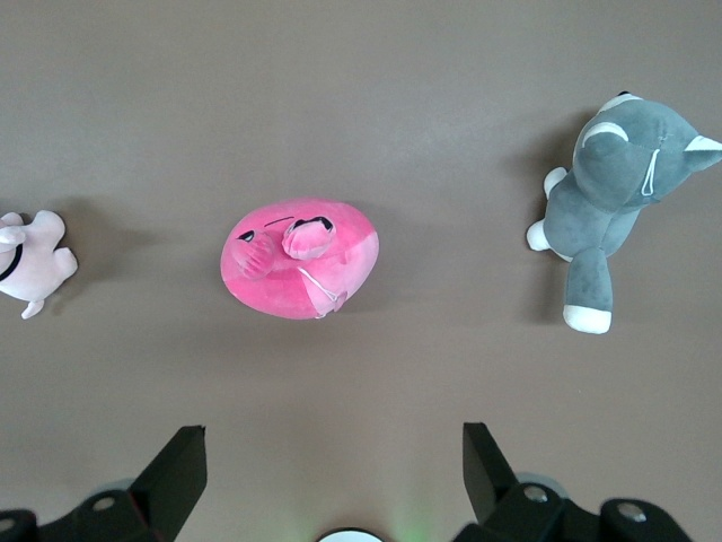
Compute the depth of the puppy @ 33,261 in camera coordinates. Answer in inches. Round it. Reply in plain English.
About 22in.
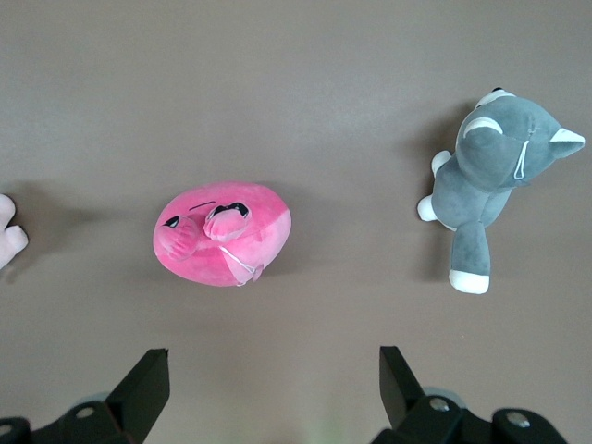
Compute the depth of the pink toy @ 222,233 in camera coordinates. Answer in inches. Round it. Reply in plain English.
About 15in.
